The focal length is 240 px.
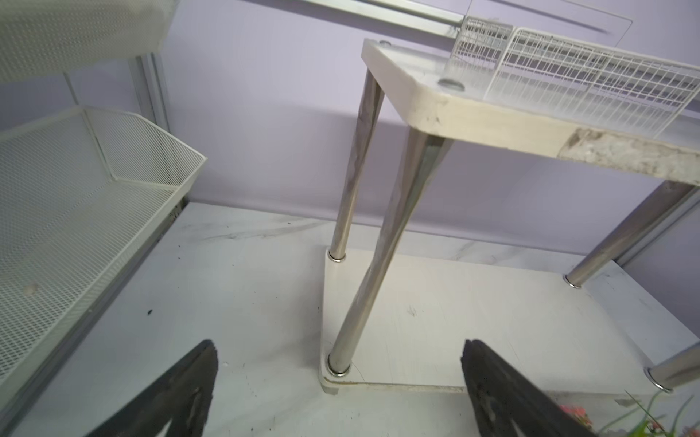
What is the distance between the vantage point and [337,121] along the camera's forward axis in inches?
19.15

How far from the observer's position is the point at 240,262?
44.7cm

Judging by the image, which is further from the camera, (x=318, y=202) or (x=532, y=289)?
(x=318, y=202)

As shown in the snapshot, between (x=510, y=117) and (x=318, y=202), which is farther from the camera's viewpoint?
(x=318, y=202)

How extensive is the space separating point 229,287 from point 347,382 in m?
0.241

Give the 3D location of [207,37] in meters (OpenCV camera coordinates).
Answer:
(-0.225, -0.274, 0.404)

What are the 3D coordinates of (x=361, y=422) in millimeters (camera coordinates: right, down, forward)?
(21, 239, 301)

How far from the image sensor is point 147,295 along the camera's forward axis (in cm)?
37.0

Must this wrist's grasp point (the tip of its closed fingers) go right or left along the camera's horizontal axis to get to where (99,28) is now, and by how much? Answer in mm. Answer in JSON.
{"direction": "left", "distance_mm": 193}

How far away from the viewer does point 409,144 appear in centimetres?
12.2

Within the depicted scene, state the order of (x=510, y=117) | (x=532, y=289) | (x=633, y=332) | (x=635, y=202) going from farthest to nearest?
1. (x=635, y=202)
2. (x=633, y=332)
3. (x=532, y=289)
4. (x=510, y=117)

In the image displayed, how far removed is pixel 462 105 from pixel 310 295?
38.2 centimetres

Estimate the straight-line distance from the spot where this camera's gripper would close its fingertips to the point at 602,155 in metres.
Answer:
0.141

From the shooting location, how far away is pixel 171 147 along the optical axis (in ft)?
1.044

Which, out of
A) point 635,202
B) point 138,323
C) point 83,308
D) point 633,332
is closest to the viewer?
point 83,308

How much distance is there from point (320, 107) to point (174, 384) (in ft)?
1.531

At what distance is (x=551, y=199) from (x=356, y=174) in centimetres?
56.9

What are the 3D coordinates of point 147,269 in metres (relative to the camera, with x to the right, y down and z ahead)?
(-0.323, 0.084, 0.403)

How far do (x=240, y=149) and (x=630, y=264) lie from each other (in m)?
1.073

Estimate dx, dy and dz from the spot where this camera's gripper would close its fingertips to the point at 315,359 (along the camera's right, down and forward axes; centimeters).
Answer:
(-4.1, 14.1, 25.1)

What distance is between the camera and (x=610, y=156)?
0.368 ft

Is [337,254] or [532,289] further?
[532,289]

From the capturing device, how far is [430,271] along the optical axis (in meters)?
0.425

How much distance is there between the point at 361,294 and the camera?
0.638ft

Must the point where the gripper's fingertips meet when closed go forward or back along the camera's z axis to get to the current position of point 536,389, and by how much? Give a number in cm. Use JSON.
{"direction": "back", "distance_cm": 2.4}

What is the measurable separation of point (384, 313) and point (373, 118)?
0.242m

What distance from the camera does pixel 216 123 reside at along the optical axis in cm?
48.4
